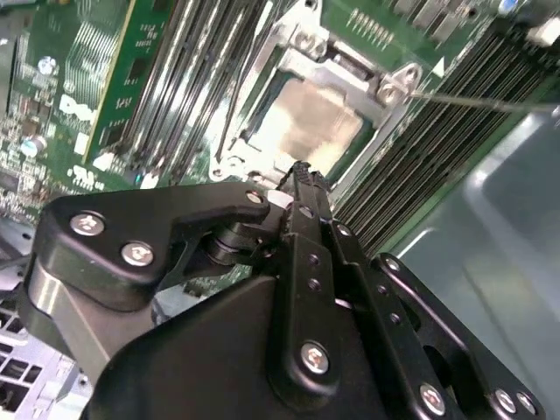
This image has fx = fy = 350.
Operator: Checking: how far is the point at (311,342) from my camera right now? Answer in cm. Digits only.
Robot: 7
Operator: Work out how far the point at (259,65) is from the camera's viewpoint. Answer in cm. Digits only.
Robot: 16
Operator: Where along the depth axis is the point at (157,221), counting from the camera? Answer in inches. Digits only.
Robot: 3
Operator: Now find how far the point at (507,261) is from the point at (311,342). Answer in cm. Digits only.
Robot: 13
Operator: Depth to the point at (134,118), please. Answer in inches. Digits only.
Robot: 7
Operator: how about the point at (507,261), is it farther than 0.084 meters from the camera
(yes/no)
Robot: yes
